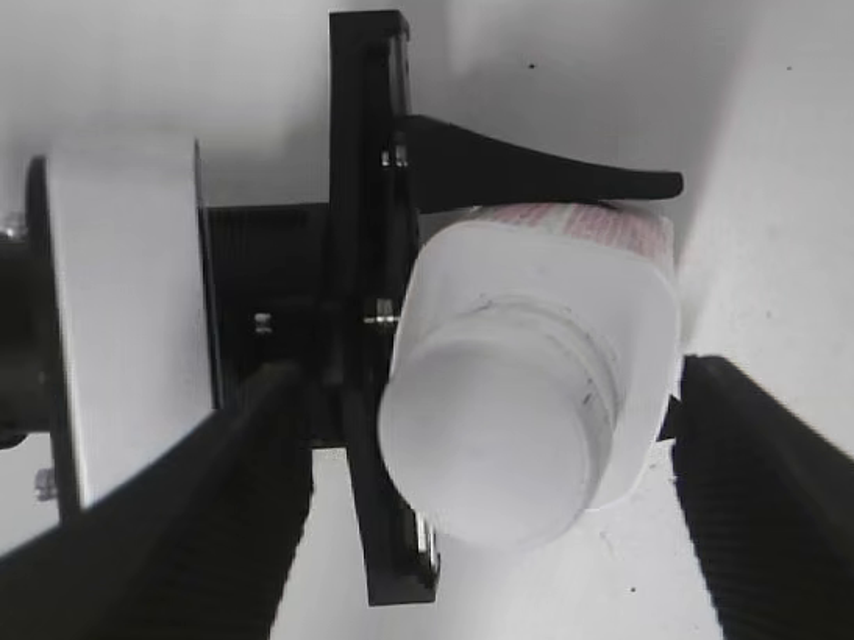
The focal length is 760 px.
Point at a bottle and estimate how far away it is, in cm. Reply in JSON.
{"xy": [536, 361], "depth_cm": 12.6}
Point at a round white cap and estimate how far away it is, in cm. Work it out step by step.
Location: (494, 425)
Edge pixels: (413, 351), (578, 515)
Size in pixels = sqrt((578 - 413)**2 + (515 - 351)**2) = 233 px
True size ~ 3.9 cm
Depth = focal length * true size / size in pixels = 760 * 3.9 / 233 = 12.7 cm
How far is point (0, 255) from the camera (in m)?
0.186
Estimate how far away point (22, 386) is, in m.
0.182
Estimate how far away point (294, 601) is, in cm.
30.4
